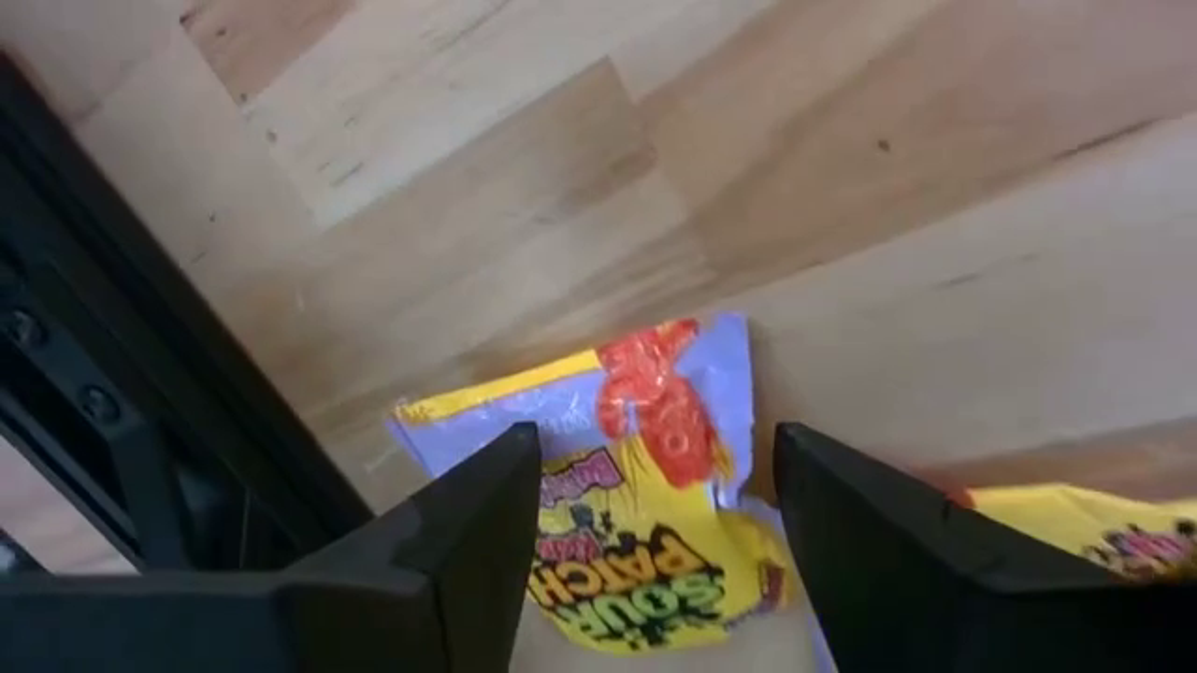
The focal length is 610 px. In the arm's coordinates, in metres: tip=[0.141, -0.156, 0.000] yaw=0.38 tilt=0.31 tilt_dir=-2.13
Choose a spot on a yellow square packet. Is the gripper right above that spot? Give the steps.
Yellow square packet: at (636, 505)
Spot straight below the gripper: (659, 447)
Offset right in the image ~ -0.002 m
Offset up in the image ~ -0.007 m
Image right, in the arm's axes = (cos(yaw), sin(yaw)) = (cos(0.38), sin(0.38)) = (0.929, 0.371)
Image up, in the arm's axes = (-sin(yaw), cos(yaw)) = (-0.371, 0.929)
Move = offset right * image right + offset up * image up = -0.002 * (0.929, 0.371) + (-0.007) * (-0.371, 0.929) = (0.001, -0.007) m
New position = tip + move = (0.141, -0.156) + (0.001, -0.007) = (0.142, -0.163) m
Length of the move = sqrt(0.001**2 + (-0.007)**2) = 0.007 m
Lined up (within 0.02 m)? 0.007 < 0.02, so yes
